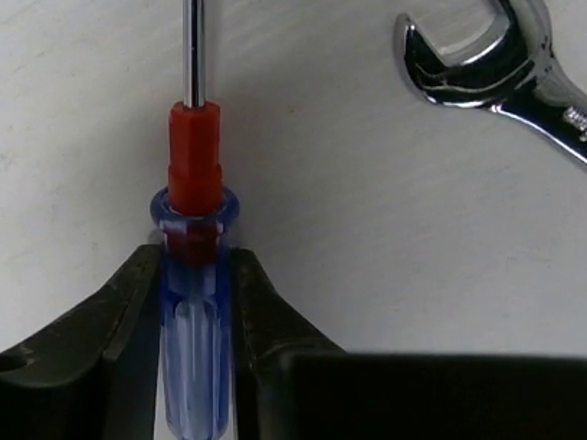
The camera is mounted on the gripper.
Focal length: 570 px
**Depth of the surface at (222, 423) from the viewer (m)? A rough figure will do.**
0.16 m

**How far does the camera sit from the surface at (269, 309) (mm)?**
101 mm

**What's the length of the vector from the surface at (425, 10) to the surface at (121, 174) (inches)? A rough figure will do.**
3 in

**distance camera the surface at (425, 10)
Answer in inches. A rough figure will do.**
5 in

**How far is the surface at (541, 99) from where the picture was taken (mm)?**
132 mm

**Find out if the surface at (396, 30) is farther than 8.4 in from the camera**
no

